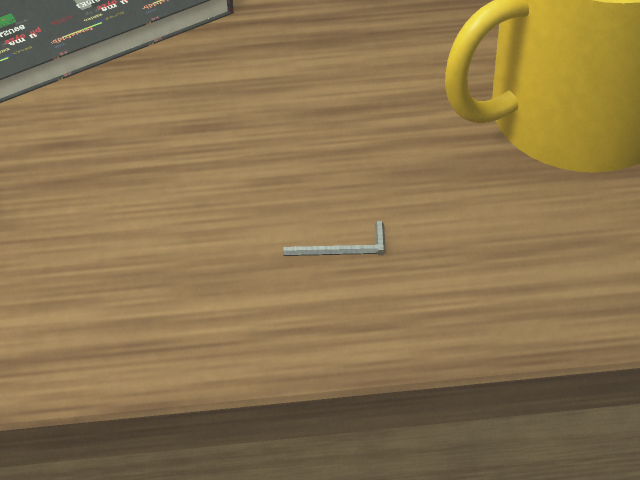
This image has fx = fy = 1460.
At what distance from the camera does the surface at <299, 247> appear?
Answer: 64.5 cm
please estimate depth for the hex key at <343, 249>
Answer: 64.4 cm
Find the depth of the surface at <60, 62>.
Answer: 72.1 cm
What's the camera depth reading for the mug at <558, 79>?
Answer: 64.2 cm
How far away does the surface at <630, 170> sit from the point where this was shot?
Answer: 67.8 cm
